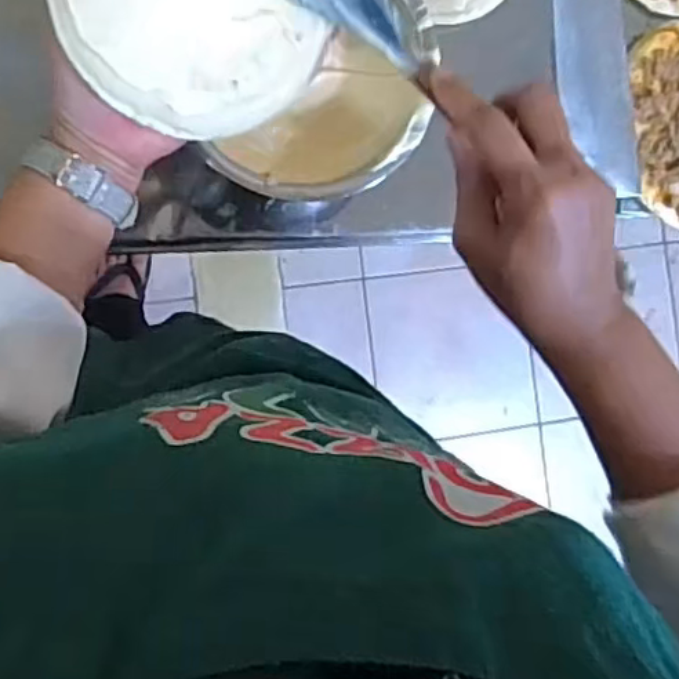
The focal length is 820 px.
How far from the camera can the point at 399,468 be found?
300 mm

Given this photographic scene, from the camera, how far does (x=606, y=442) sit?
430mm

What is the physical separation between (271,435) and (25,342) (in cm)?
14.9

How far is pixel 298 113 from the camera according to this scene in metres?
0.605

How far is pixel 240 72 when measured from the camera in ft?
1.337

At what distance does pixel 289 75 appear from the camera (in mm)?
423

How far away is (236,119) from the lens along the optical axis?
1.385 ft

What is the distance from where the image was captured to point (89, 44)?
36.7 cm

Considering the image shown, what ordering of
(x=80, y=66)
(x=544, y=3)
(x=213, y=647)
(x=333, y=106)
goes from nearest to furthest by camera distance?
(x=213, y=647)
(x=80, y=66)
(x=333, y=106)
(x=544, y=3)

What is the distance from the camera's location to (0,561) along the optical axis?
223mm

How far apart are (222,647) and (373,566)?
4.7 cm

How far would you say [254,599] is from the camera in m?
0.214

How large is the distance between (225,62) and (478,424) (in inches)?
47.81

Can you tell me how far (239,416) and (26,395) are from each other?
0.128 meters

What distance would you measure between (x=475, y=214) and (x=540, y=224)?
0.117 feet

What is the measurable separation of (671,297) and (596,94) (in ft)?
3.506

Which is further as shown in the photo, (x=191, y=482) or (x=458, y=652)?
(x=191, y=482)

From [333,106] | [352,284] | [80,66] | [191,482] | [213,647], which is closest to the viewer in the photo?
[213,647]

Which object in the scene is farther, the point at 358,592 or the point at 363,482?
the point at 363,482

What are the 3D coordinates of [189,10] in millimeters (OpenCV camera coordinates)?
(-74, -163, 383)

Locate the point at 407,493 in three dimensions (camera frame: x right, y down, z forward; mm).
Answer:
(21, 49, 281)

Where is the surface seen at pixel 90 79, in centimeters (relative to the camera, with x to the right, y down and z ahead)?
(-12.3, -12.7, 37.9)

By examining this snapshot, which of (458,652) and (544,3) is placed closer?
(458,652)
